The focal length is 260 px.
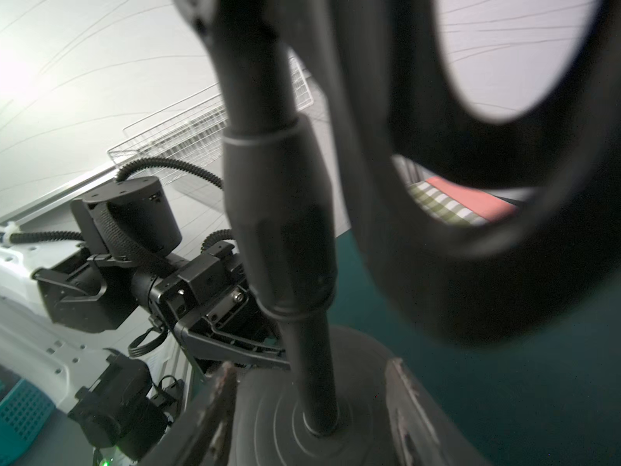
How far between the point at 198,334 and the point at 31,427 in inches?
28.07

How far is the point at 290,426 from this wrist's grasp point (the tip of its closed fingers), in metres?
0.064

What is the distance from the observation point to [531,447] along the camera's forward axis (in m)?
0.250

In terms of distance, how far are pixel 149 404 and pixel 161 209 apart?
352 millimetres

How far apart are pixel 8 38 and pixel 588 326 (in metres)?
1.006

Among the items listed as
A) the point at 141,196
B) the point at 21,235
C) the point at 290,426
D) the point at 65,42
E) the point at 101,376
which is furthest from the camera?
the point at 65,42

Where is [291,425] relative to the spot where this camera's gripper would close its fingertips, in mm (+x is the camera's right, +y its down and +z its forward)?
(-9, 46, 44)

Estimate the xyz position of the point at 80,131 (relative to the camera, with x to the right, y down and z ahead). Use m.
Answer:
(-0.494, -0.202, 0.544)

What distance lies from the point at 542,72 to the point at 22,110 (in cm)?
93.5

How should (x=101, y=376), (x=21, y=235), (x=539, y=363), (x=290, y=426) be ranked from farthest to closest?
1. (x=101, y=376)
2. (x=539, y=363)
3. (x=21, y=235)
4. (x=290, y=426)

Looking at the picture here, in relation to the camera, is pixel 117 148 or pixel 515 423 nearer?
pixel 515 423

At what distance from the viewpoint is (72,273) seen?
23.7 cm

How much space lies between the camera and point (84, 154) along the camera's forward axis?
55.6 cm

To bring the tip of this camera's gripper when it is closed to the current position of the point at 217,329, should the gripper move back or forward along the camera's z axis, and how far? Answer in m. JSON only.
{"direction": "forward", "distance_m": 0.081}

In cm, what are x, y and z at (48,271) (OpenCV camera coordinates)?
(-24.6, 3.3, 23.9)

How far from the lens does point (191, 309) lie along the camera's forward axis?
187 mm

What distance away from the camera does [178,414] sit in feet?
1.472

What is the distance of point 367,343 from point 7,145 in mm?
775

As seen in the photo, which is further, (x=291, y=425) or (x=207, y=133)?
(x=207, y=133)

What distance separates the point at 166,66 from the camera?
557 mm

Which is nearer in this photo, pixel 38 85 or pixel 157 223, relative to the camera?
pixel 157 223

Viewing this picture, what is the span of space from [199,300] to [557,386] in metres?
0.362

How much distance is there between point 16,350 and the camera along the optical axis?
1.008 feet

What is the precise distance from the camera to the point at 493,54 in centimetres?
44.6

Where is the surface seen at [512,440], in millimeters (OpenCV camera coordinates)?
(194, 186, 259)

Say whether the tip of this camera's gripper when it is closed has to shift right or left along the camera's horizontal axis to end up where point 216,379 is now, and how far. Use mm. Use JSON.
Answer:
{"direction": "left", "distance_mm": 29}

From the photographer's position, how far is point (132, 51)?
0.533 meters
